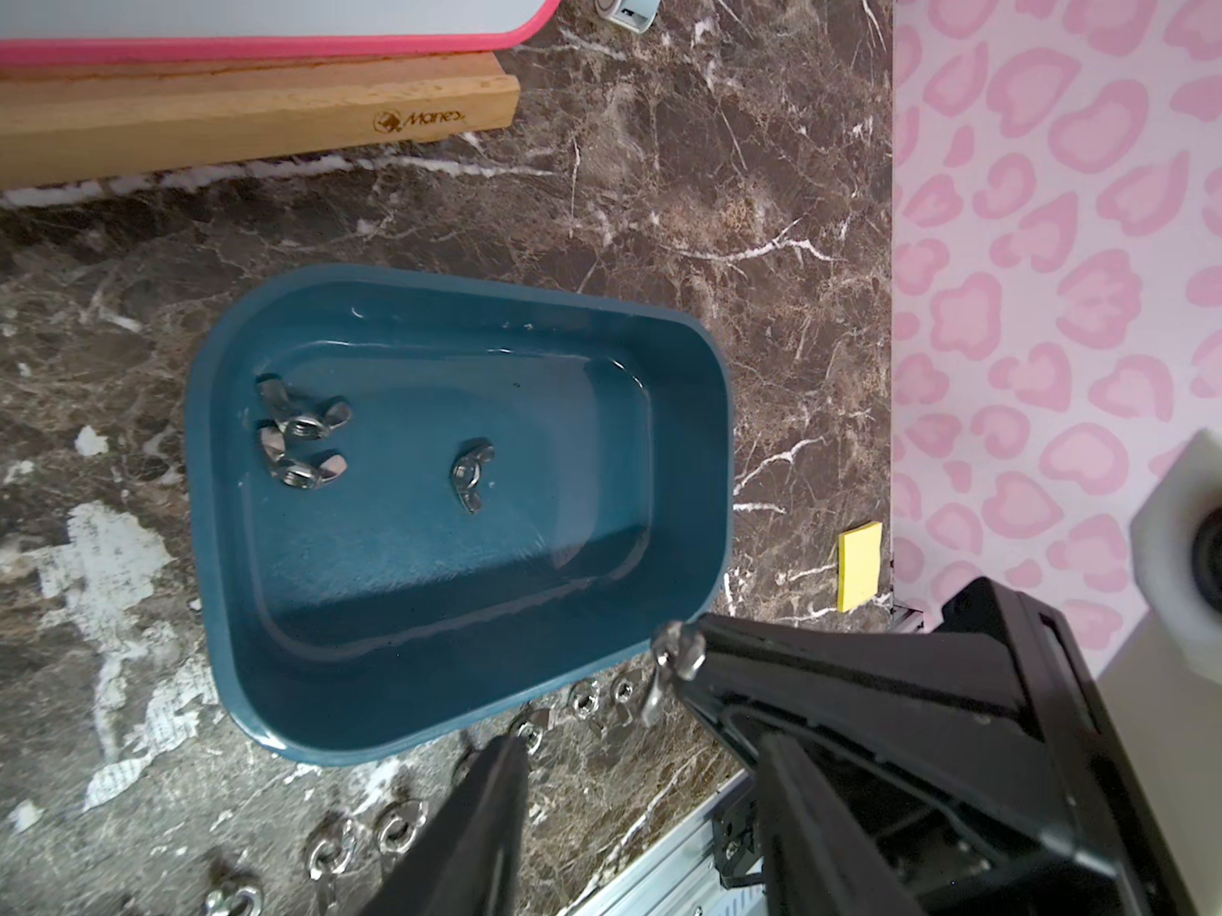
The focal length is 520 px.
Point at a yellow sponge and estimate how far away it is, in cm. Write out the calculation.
Location: (858, 550)
Edge pixels: (860, 526), (860, 604)
Span in the image = 604 - 526 = 78 px
True span ≈ 8.1 cm
Depth = focal length · true span / span in the image = 520 · 8.1 / 78 = 54.0 cm
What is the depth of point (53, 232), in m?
0.174
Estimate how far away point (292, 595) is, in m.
0.223
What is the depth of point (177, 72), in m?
0.153
